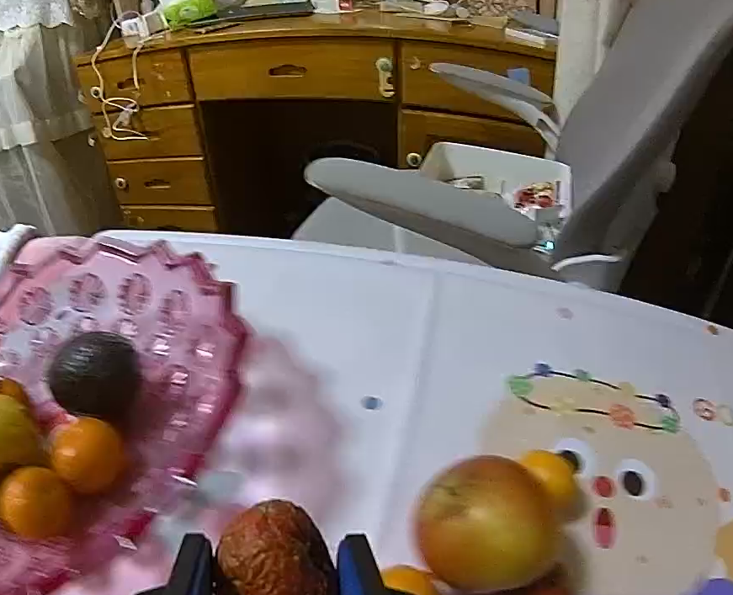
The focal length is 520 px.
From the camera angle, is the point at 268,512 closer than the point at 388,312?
Yes

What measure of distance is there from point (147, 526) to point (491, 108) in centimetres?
107.1

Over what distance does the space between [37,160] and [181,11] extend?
57.9 cm

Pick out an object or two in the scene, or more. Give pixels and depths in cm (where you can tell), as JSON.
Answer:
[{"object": "wrinkled brown-red fruit", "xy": [276, 567], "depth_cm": 9.7}, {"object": "mandarin", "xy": [549, 474]}, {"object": "red-yellow apple", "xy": [486, 522], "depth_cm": 18.8}]

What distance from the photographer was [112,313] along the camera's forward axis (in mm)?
329

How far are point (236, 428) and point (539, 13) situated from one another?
54.82 inches

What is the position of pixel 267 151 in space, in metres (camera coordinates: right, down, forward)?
(-0.291, -0.468, 1.558)

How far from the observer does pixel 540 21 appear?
1065mm

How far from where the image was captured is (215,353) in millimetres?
271

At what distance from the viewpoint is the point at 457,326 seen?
36.7 centimetres

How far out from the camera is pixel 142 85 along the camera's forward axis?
1.143 metres

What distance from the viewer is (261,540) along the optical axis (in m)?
0.100

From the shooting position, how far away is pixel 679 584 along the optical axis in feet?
0.711

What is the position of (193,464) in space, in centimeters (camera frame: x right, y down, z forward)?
(-7.2, 6.9, 19.7)

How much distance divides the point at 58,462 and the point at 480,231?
38.6 cm

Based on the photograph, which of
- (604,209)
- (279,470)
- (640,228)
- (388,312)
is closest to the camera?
(279,470)

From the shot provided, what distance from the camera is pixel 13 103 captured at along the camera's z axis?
1106mm

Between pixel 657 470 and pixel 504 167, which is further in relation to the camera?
pixel 504 167
